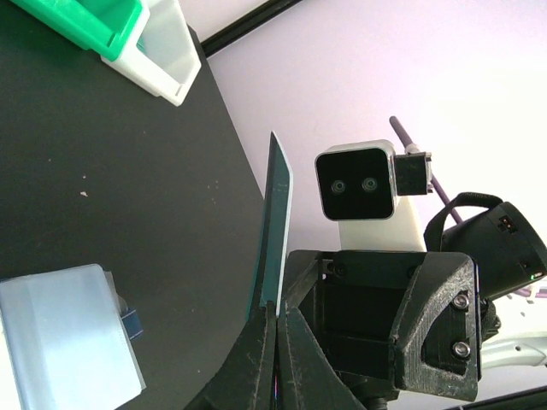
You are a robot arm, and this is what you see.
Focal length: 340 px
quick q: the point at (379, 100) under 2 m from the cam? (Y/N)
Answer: Y
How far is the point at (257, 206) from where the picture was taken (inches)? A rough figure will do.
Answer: 28 in
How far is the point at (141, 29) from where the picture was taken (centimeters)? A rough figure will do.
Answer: 37 cm
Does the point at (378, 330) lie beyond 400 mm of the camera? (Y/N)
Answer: N
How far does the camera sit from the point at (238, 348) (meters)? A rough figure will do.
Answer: 0.07 m
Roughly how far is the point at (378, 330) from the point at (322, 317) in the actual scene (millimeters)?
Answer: 32 mm
